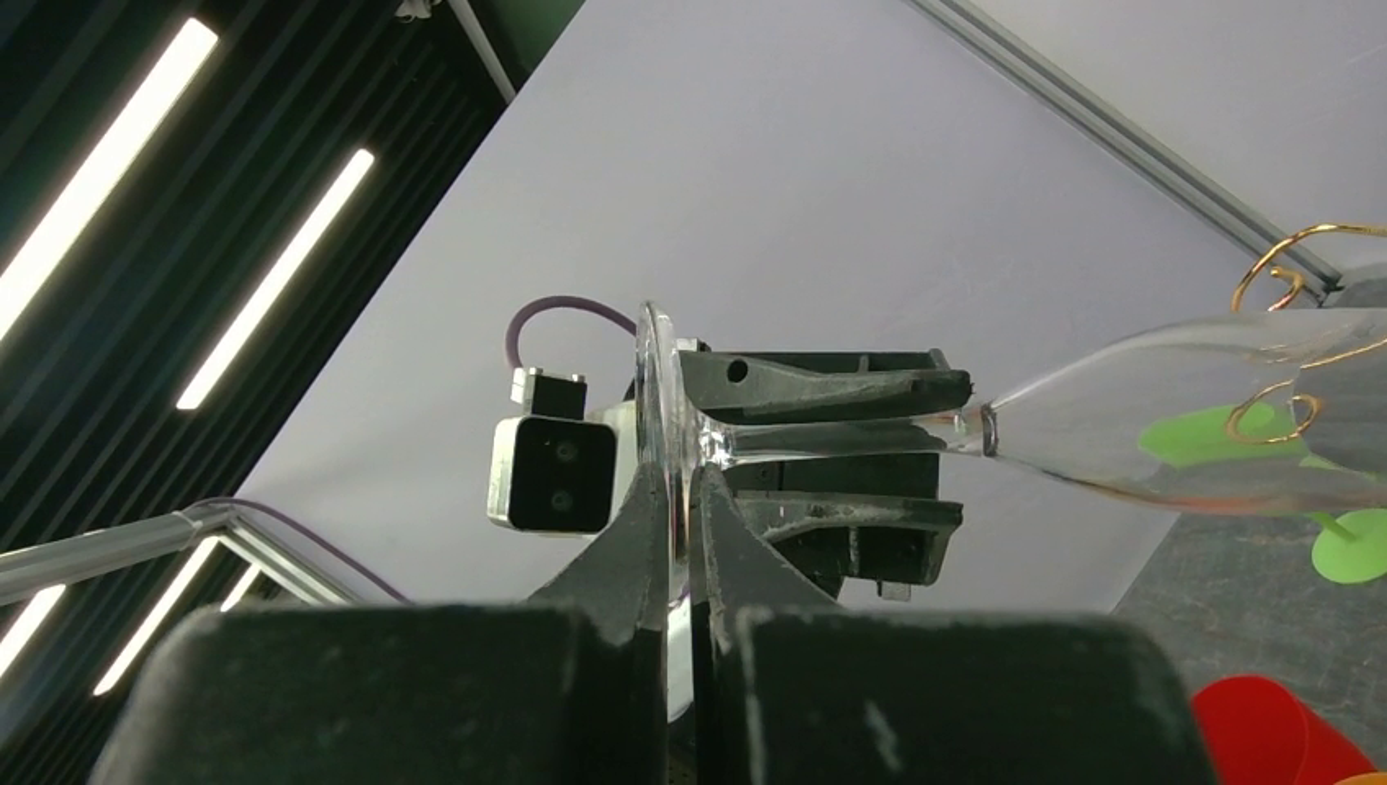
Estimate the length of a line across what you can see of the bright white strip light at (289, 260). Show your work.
Physical size ≈ 116.9 cm
Opposite edges: (184, 409), (367, 152)
Apparent size = √((367 - 184)² + (409 - 152)²) = 315 px
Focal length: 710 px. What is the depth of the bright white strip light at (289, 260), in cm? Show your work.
Depth = focal length · physical size / apparent size = 710 · 116.9 / 315 = 263.5 cm
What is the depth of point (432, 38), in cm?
256.1
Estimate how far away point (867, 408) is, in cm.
18.3
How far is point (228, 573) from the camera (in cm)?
363.3
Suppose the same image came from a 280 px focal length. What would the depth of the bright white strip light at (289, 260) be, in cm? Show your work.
Depth = focal length · physical size / apparent size = 280 · 116.9 / 315 = 103.9 cm
